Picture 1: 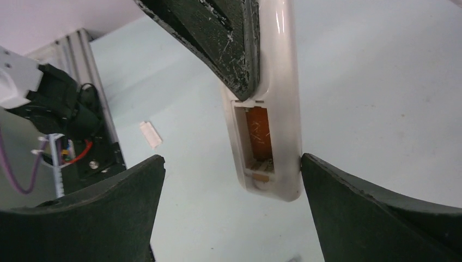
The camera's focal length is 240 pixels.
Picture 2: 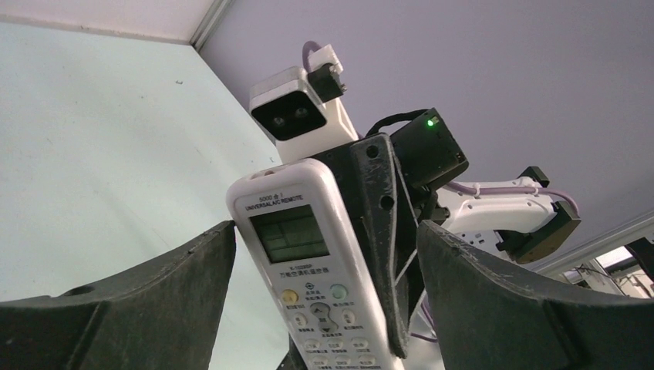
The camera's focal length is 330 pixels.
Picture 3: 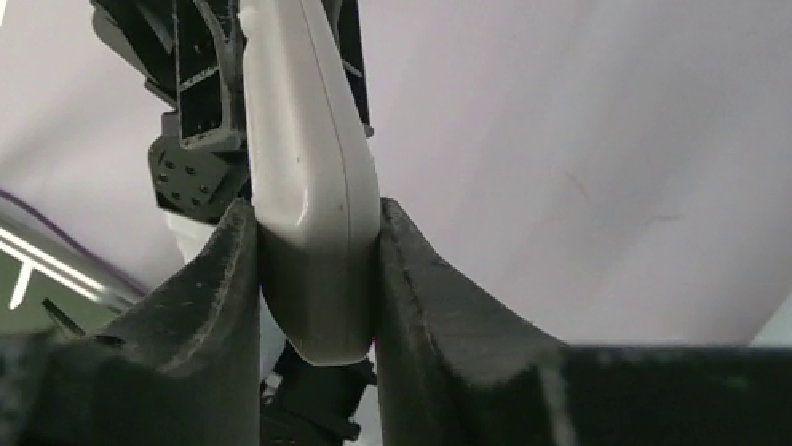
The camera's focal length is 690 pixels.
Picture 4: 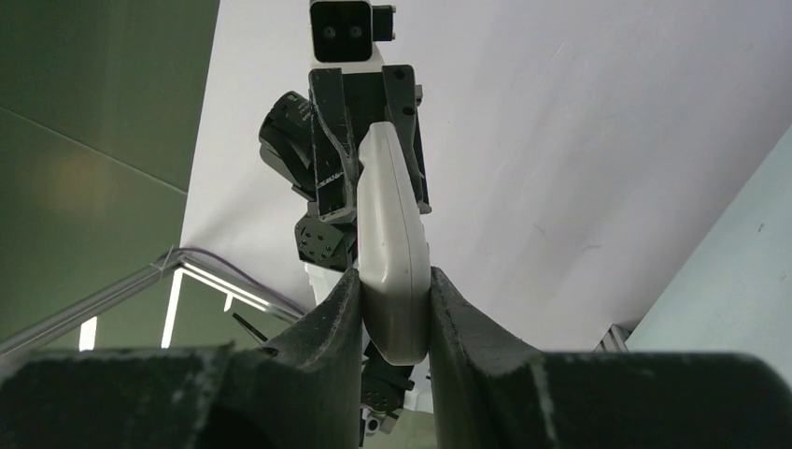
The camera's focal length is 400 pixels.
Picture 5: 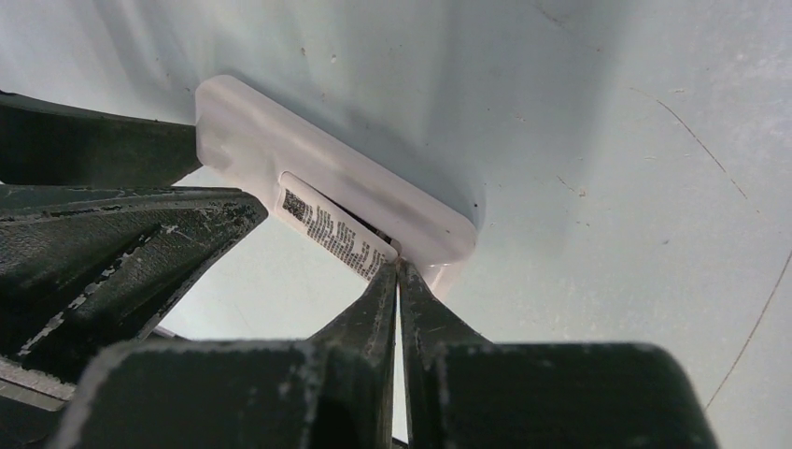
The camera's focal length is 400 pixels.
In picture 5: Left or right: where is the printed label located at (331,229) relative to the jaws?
Hmm, left.
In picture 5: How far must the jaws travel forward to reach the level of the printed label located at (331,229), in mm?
About 15 mm along the axis.
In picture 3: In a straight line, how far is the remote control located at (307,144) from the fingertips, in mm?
Distance is 25 mm.
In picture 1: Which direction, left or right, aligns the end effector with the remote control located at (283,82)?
Right, that's it.
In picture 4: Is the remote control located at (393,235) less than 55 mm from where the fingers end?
yes
